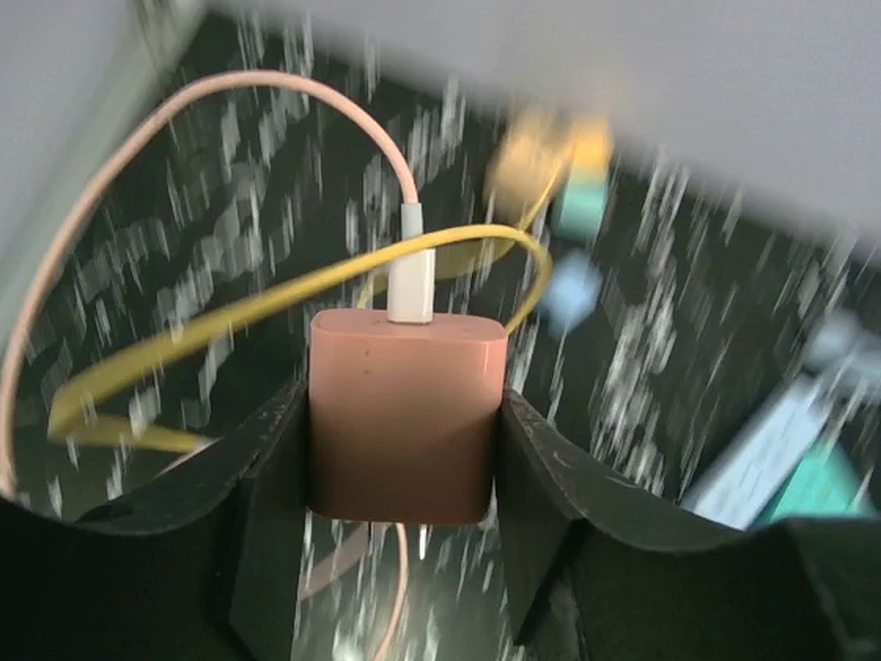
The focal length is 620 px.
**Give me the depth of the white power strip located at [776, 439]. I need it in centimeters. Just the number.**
55.3

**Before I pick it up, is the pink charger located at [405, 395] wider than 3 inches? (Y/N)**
N

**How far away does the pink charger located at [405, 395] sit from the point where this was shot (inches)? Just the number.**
5.0

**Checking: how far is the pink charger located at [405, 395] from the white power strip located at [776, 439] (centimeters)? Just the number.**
54.8

